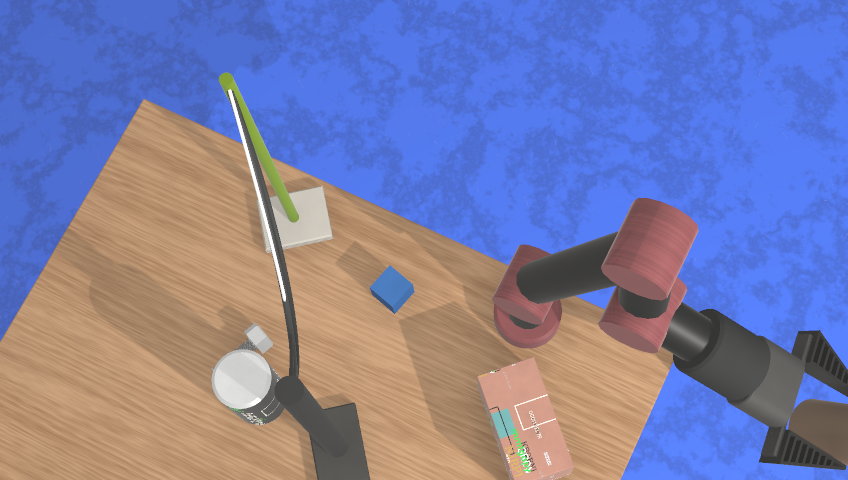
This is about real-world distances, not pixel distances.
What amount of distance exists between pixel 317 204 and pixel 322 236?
4.2cm

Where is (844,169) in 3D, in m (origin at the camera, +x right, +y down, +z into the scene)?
(0.779, -0.131, 2.382)

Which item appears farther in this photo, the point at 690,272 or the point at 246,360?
the point at 690,272

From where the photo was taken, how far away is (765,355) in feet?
4.015

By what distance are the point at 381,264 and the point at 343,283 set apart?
0.051 m

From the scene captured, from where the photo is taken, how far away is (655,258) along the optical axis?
1.060 m

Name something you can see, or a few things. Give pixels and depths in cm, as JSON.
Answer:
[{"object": "cube", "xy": [392, 289], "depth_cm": 151.2}, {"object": "can", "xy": [247, 386], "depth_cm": 140.0}]

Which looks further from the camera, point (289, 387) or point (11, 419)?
point (11, 419)

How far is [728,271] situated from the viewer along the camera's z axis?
233.7 centimetres

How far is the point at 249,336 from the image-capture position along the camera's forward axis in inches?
59.45

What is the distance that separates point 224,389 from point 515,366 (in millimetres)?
322

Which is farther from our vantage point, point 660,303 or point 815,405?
point 815,405

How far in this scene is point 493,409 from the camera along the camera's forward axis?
4.667 feet

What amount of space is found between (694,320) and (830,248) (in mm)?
1242

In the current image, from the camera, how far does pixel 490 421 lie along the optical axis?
1.472 meters

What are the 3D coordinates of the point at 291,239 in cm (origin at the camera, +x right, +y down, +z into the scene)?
(-16.1, -0.1, 155.9)

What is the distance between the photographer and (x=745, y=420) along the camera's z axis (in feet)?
7.408

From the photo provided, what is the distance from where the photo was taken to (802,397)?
226.4cm
